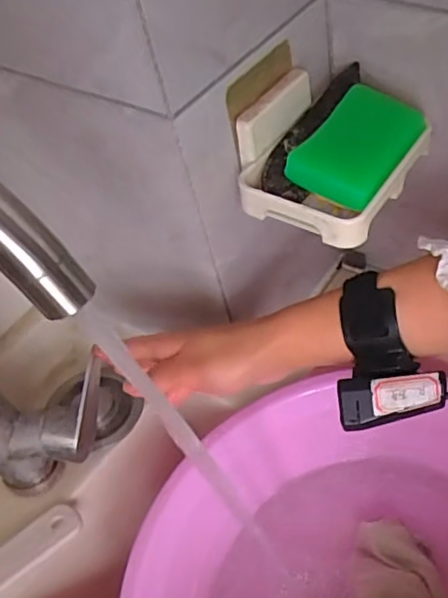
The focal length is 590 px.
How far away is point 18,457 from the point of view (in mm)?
487

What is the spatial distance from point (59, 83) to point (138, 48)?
84mm

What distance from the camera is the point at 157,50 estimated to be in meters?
0.325

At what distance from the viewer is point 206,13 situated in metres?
0.345

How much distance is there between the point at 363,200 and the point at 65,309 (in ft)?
0.639

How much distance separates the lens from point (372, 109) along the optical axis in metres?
0.405

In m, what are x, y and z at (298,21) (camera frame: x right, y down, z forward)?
(0.055, -0.180, 0.415)

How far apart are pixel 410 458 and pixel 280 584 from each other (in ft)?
0.545

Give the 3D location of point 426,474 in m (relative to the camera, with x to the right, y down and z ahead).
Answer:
(0.193, 0.168, 0.516)

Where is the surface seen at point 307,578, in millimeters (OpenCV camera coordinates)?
(72, 239, 472)

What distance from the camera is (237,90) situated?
38.8 cm

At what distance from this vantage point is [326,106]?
1.407ft

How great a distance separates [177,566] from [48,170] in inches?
12.24

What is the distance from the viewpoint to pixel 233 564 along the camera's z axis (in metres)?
0.494

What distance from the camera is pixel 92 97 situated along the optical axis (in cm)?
37.7

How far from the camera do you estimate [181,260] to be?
0.443 m
